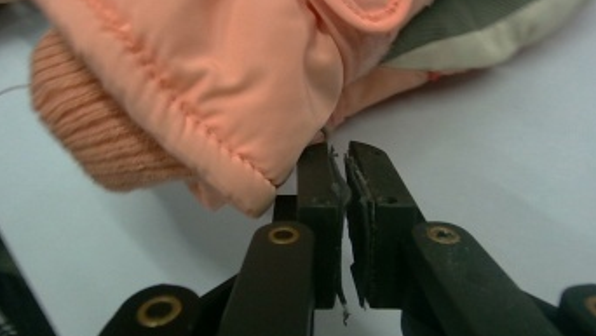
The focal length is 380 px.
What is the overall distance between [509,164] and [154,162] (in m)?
0.13

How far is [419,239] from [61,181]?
0.18 metres

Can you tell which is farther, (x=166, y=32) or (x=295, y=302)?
(x=166, y=32)

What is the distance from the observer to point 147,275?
0.16m

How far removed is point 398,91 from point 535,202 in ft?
0.22

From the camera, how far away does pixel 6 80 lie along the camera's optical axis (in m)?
0.23

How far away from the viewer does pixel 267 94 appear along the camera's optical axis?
3.31 inches

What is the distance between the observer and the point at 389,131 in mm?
160

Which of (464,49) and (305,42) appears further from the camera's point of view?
(464,49)

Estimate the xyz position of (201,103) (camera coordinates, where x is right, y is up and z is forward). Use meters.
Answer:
(-0.021, 0.014, 0.082)

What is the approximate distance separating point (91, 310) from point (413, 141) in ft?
0.50

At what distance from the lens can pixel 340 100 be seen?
154mm

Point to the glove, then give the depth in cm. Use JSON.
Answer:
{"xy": [286, 58], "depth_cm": 8.5}

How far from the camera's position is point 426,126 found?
0.513ft

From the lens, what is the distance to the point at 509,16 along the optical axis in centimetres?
15.1

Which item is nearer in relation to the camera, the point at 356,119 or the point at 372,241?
the point at 372,241

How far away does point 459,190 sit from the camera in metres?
0.14

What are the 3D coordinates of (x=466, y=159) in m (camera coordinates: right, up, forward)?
(0.066, 0.003, 0.147)
